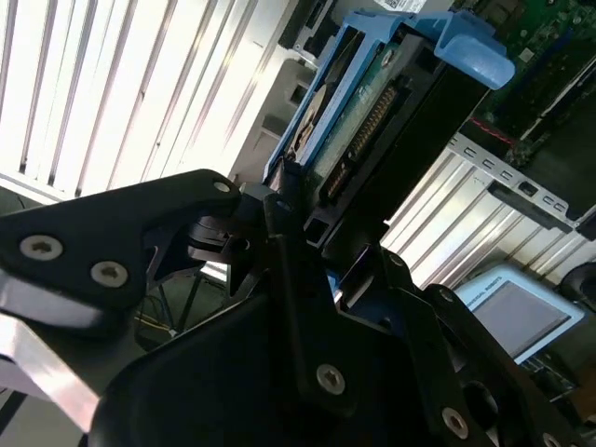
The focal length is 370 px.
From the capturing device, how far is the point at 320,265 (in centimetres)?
9.4

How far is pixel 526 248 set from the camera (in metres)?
0.586

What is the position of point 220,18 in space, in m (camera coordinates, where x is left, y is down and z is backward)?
(0.088, -0.237, -0.426)

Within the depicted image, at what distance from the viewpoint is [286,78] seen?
455 mm

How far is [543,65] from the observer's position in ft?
1.353

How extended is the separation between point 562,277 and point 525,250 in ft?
0.310

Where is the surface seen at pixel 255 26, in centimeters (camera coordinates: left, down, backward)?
(4.8, -22.9, -43.0)

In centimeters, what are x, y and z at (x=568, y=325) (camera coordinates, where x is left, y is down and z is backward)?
(-47.3, 18.0, -63.4)

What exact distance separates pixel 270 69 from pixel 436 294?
404 millimetres

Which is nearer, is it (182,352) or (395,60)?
(182,352)

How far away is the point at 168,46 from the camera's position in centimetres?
44.3

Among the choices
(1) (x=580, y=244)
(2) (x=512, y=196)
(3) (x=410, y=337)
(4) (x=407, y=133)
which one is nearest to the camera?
(3) (x=410, y=337)

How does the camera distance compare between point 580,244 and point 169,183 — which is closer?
point 169,183

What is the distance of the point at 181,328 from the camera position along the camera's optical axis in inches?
60.14

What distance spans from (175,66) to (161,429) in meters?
0.478

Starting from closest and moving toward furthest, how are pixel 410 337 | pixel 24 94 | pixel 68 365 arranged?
pixel 68 365
pixel 410 337
pixel 24 94

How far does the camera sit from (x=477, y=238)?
1.899ft

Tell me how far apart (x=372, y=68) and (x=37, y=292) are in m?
0.126

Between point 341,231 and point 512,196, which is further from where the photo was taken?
point 512,196

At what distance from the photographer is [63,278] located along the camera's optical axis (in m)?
0.063

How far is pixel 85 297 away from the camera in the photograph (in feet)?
0.204

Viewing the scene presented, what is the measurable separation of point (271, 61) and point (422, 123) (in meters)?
0.383

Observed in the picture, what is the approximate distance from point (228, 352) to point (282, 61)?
0.440m
